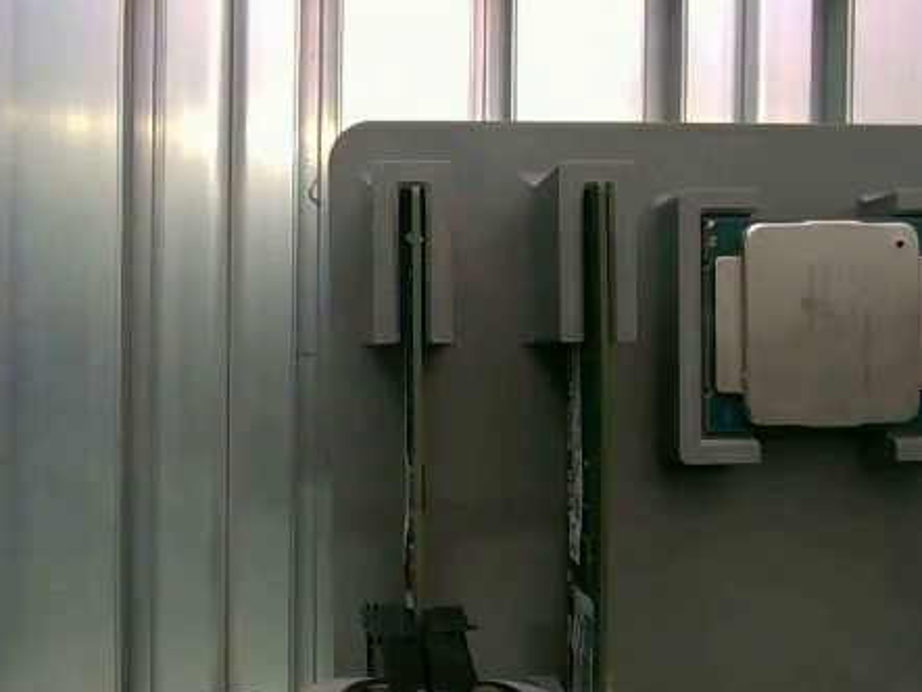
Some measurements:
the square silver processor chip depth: 17cm.
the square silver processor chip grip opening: 4cm.
